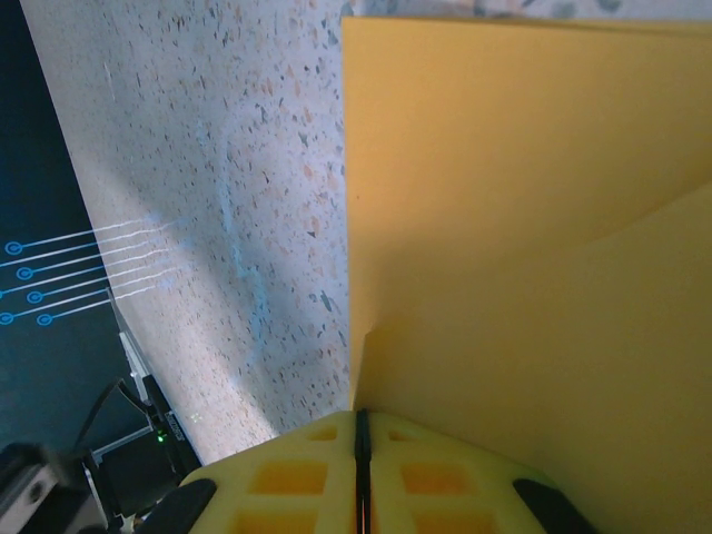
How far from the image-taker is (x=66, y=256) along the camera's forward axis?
1.911ft

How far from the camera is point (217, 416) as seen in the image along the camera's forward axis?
0.255m

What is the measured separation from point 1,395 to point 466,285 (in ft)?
2.514

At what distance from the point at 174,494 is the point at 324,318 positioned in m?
0.053

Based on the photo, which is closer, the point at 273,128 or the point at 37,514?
the point at 273,128

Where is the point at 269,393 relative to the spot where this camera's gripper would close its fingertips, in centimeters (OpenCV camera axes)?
(-3.3, 1.0, 6.6)

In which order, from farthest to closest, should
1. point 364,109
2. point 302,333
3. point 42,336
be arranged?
point 42,336
point 302,333
point 364,109

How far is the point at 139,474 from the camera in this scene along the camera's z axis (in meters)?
0.392

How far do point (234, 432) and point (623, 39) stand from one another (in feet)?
0.774

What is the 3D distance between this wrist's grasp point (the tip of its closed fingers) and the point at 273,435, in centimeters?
9.1

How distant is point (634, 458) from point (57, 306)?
0.713 m

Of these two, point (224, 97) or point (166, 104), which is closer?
point (224, 97)

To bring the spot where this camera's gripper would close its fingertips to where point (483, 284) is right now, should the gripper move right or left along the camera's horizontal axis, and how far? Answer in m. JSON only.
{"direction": "right", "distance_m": 0.016}

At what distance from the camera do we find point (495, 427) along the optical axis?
0.068 m

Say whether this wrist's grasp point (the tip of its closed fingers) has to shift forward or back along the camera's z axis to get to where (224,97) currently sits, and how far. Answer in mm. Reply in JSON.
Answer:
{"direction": "forward", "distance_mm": 21}

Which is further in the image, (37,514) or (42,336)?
(42,336)

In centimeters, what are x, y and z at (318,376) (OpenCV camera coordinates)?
(-1.1, 2.9, 11.9)

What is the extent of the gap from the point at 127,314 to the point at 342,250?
1.614 ft

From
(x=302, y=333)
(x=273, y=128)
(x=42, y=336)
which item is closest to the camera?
(x=273, y=128)

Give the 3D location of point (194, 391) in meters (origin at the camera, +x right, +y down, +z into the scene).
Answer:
(-0.111, 0.081, 0.293)

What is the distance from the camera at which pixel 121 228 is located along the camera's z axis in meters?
0.339

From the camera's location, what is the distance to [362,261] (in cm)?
8.2

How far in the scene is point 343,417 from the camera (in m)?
0.084

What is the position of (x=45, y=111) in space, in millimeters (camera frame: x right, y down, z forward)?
(-365, -186, 502)

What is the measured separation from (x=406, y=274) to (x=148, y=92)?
148 mm

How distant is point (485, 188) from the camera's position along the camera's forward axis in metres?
0.057

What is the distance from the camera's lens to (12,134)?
1.633 feet
